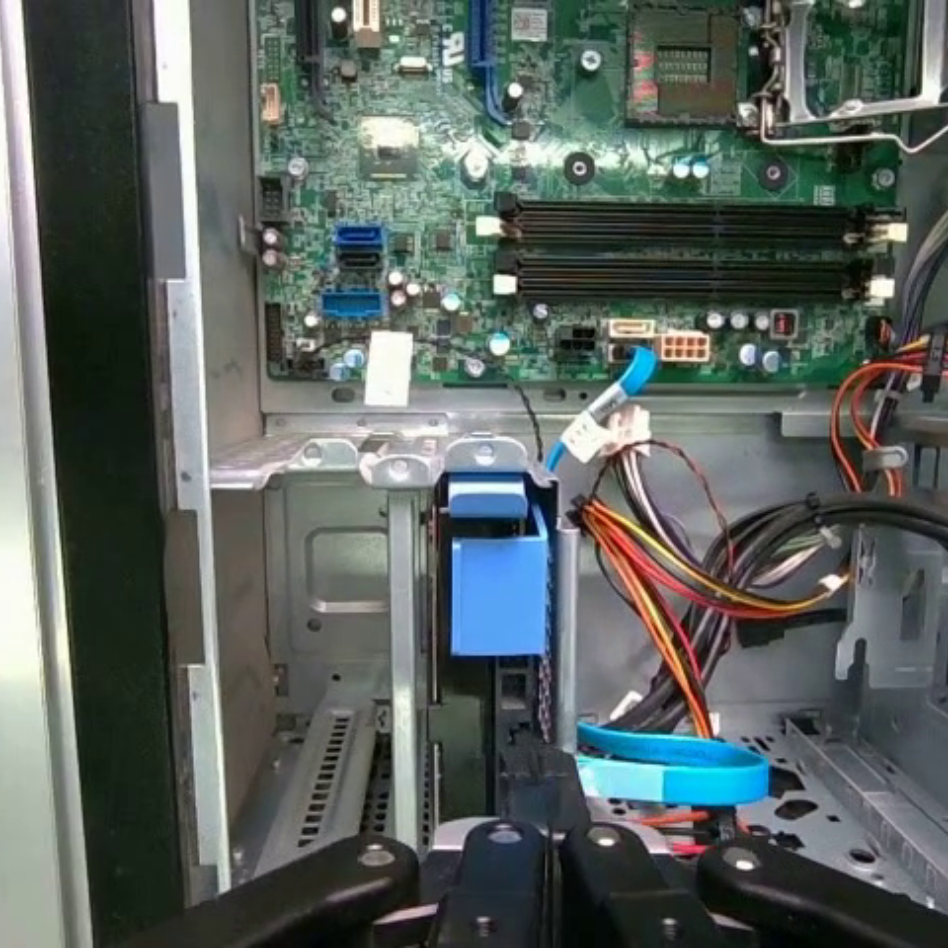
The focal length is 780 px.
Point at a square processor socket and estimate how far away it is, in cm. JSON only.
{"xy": [684, 48], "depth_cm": 28.9}
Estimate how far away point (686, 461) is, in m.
0.323
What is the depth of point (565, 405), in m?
0.316
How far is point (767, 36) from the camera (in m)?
0.288
